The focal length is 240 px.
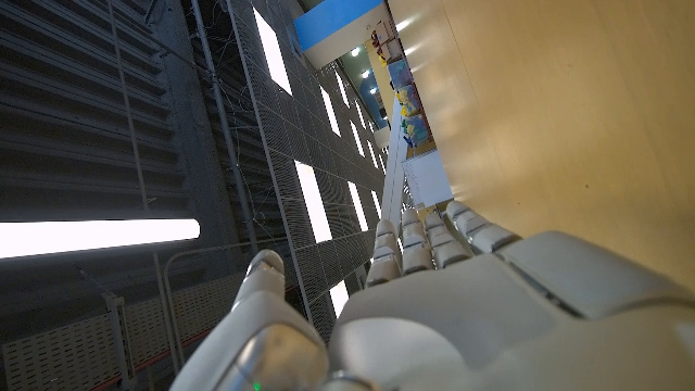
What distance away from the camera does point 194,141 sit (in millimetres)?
2537

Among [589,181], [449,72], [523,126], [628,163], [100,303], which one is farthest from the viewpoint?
[100,303]

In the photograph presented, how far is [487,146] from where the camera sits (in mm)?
456

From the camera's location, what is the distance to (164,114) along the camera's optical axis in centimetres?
251.9

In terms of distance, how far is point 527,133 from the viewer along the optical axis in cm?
30.2

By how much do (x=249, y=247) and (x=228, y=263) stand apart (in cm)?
34.3

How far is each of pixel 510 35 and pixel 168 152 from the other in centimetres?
291.6

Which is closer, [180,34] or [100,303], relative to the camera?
[100,303]

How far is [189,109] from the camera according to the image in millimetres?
2583

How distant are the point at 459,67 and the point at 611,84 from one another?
345 millimetres

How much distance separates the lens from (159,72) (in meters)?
2.587

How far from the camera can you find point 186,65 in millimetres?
2645

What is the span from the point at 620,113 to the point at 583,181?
0.254 feet

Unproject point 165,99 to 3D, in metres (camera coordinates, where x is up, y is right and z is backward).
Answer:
(1.063, -1.952, -2.562)

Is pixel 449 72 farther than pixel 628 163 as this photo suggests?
Yes

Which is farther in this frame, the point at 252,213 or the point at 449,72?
the point at 252,213

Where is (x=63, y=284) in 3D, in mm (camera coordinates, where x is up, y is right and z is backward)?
(-384, -1578, -1333)

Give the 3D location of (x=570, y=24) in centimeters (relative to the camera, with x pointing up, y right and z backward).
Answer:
(13.3, 17.4, -18.9)

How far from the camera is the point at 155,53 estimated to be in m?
2.634

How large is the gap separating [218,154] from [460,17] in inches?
116.15

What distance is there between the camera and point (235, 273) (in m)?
2.412

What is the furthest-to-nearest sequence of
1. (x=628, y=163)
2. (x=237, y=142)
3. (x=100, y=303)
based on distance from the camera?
(x=237, y=142), (x=100, y=303), (x=628, y=163)

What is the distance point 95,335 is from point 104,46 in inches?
82.68
